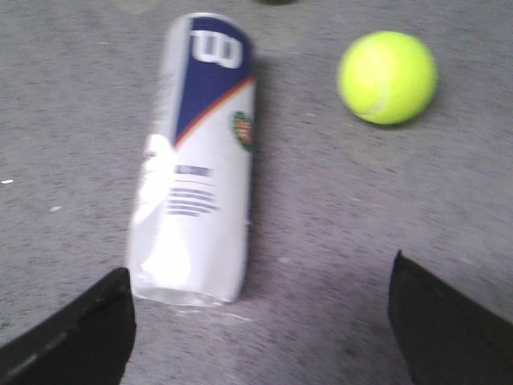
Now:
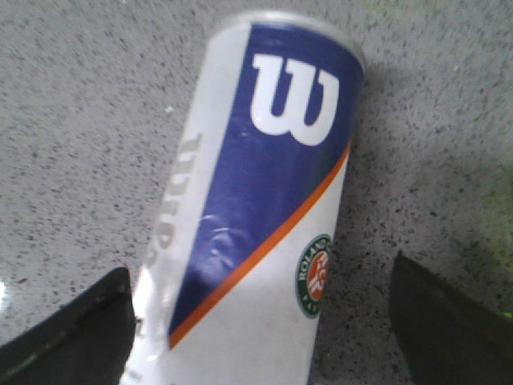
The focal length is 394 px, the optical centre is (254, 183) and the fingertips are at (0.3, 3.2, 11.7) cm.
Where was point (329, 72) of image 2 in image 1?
[233, 38]
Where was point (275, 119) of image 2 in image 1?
[208, 55]
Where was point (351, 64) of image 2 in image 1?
[244, 36]
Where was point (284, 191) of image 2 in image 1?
[217, 83]
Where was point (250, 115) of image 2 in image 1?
[195, 55]
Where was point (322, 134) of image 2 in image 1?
[234, 64]
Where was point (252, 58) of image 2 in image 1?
[193, 31]
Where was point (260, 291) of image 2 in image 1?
[214, 125]
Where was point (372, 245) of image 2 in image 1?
[277, 143]
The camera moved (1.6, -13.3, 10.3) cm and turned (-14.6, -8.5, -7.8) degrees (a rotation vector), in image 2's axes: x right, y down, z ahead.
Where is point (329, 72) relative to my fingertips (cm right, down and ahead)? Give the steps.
Match in image 1: (233, 38)
Lens distortion: small
Corrected for the turn = (233, 38) rotated by (14.6, 8.5, 7.8) degrees = (323, -90)
Disparity in y = -90 − 72 = -162 px
Pixels from centre = -90 − 183 = -273 px
Depth = (focal length × move down − pixels from centre × move ahead) ÷ disparity = (394 × (-13.3) − (-273) × 10.3) ÷ (-162) = (-5240.2 − (-2811.9)) ÷ (-162) = -2428.3 ÷ (-162) = 15.0 cm
Right of the camera = (x − centre x) × depth ÷ focal length = (329 − 254) × 15.0 ÷ 394 = 2.9 cm
Down from the camera = (y − centre y) × depth ÷ focal length = (72 − 183) × 15.0 ÷ 394 = -4.2 cm
Offset = (right, down, depth) − fingertips = (2.9, -4.2, 15.0) − (0.3, 3.2, 11.7) = (2.6, -7.4, 3.3) cm
Between the fingers? no
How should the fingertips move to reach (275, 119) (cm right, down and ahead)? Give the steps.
Match in image 1: (208, 55)
Lens distortion: small
Corrected for the turn = (208, 55) rotated by (14.6, 8.5, 7.8) degrees = (292, -70)
Disparity in y = -70 − 119 = -189 px
Pixels from centre = -70 − 183 = -253 px
Depth = (focal length × move down − pixels from centre × move ahead) ÷ disparity = (394 × (-13.3) − (-253) × 10.3) ÷ (-189) = (-5240.2 − (-2605.9)) ÷ (-189) = -2634.3 ÷ (-189) = 13.9 cm
Right of the camera = (x − centre x) × depth ÷ focal length = (275 − 254) × 13.9 ÷ 394 = 0.7 cm
Down from the camera = (y − centre y) × depth ÷ focal length = (119 − 183) × 13.9 ÷ 394 = -2.3 cm
Offset = (right, down, depth) − fingertips = (0.7, -2.3, 13.9) − (0.3, 3.2, 11.7) = (0.4, -5.5, 2.2) cm
Between the fingers? no
